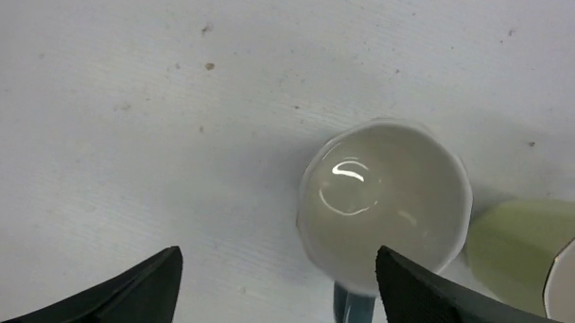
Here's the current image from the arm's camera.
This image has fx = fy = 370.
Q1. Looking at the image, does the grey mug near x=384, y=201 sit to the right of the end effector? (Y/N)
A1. Y

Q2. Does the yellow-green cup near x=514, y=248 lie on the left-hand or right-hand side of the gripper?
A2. right

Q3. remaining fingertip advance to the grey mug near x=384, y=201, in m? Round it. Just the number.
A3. 0.09

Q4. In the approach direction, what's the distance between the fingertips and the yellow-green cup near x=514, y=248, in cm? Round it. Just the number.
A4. 3

